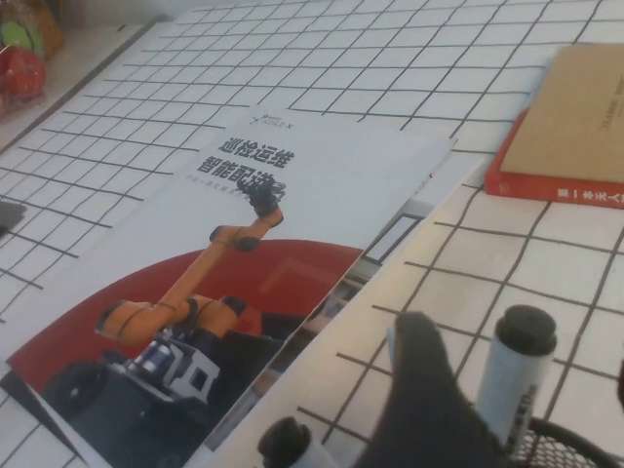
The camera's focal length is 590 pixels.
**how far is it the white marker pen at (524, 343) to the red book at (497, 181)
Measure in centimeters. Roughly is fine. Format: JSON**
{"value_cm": 26}

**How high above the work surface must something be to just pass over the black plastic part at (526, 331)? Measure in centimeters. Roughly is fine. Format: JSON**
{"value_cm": 14}

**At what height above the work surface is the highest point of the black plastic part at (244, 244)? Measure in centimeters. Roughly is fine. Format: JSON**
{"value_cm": 4}

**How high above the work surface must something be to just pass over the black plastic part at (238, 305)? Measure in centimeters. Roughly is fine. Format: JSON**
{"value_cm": 4}

